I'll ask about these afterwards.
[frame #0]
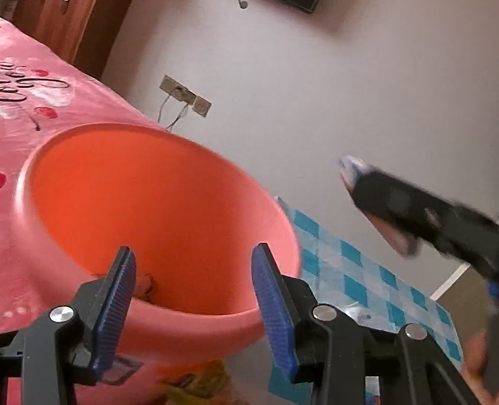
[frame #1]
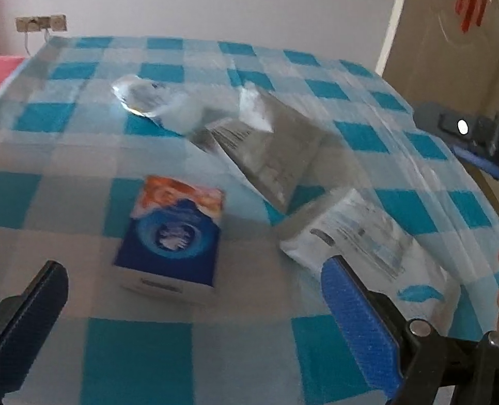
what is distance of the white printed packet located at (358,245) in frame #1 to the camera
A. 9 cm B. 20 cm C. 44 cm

B

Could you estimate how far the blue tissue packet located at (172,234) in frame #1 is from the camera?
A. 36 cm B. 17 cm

B

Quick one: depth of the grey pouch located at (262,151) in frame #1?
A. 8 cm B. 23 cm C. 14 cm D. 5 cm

B

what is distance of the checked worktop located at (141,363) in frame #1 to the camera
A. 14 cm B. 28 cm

A

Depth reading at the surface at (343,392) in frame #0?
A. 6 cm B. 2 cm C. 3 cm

A

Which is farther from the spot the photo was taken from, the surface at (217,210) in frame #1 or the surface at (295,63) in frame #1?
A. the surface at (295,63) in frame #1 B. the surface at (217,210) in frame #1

A

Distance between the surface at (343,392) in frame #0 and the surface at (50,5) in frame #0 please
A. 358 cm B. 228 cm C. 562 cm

B

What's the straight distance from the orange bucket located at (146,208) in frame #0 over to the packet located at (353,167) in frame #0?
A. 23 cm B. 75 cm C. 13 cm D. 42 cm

A

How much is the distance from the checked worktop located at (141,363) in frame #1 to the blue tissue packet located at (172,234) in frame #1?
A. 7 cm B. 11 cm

A

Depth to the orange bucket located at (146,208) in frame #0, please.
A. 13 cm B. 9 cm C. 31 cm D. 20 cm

C

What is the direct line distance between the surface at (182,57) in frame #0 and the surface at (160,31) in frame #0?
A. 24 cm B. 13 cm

A

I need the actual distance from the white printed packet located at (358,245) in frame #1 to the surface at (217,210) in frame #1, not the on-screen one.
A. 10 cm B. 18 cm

A

